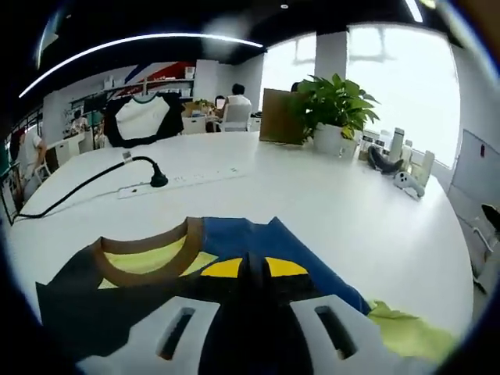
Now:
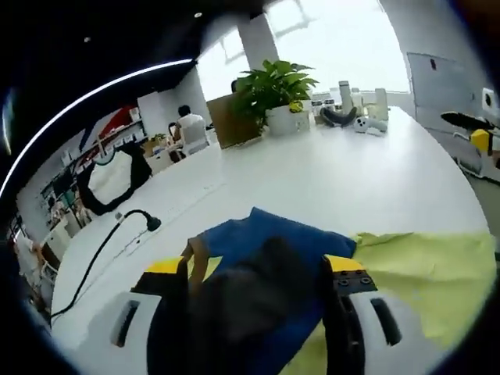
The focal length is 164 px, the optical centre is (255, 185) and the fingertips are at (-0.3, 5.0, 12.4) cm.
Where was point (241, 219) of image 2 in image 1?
[256, 224]
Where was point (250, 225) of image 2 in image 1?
[264, 234]
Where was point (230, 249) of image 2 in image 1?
[231, 251]
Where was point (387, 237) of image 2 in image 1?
[396, 313]
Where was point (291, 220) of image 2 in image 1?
[312, 252]
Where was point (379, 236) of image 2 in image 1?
[391, 310]
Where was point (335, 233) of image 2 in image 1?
[354, 289]
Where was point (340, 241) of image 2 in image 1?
[357, 298]
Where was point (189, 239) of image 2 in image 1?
[188, 217]
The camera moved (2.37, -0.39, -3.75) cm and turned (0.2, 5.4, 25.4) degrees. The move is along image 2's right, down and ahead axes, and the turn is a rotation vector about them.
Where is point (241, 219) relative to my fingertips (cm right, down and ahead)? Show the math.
In image 1: (256, 224)
Lens distortion: small
Without the rotation = (256, 224) rotated by (-0.2, -5.4, -25.4) degrees = (258, 224)
Shift in x = 258 − 241 = 17 px
Pixels from centre = 258 − 255 = 3 px
Depth = (focal length × move right − pixels from centre × move ahead) ÷ shift = (164 × 2.37 − 3 × (-3.75)) ÷ 17 = (388.68 − (-11.25)) ÷ 17 = 399.93 ÷ 17 = 23.5 cm
Right of the camera = (x − centre x) × depth ÷ focal length = (241 − 255) × 23.5 ÷ 164 = -2.0 cm
Down from the camera = (y − centre y) × depth ÷ focal length = (219 − 185) × 23.5 ÷ 164 = 4.9 cm
Offset = (right, down, depth) − fingertips = (-2.0, 4.9, 23.5) − (-0.3, 5.0, 12.4) = (-1.7, -0.1, 11.1) cm
Between the fingers? no
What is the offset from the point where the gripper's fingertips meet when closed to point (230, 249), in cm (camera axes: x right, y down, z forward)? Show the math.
In image 1: (231, 251)
Lens distortion: too large to triangulate
Depth ≈ 19.5 cm
Right of the camera ≈ -3.2 cm
Down from the camera ≈ 8.1 cm
Offset = (right, down, depth) − fingertips = (-3.2, 8.1, 19.5) − (-0.3, 5.0, 12.4) = (-2.9, 3.1, 7.1) cm
Between the fingers? no
